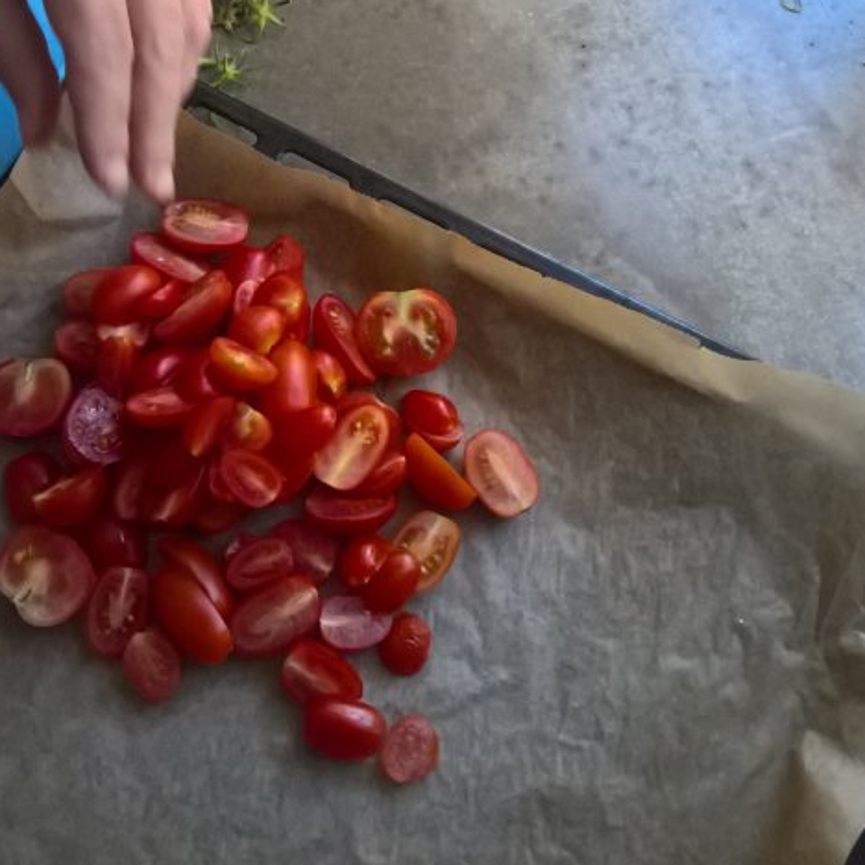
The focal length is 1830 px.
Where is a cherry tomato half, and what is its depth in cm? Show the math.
Location: (43, 575)
Edges: (12, 535), (73, 614)
Span in pixels = √((73 − 12)² + (614 − 535)²) = 100 px
Actual span ≈ 3.0 cm
Depth = focal length × actual span / span in pixels = 1830 × 3.0 / 100 = 54.9 cm
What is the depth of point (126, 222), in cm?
60.5
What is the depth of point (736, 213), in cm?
66.1
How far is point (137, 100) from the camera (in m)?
0.46
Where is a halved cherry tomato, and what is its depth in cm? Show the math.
Location: (189, 616)
Edges: (159, 570), (220, 662)
Span in pixels = √((220 − 159)² + (662 − 570)²) = 110 px
Actual span ≈ 3.2 cm
Depth = focal length × actual span / span in pixels = 1830 × 3.2 / 110 = 53.2 cm
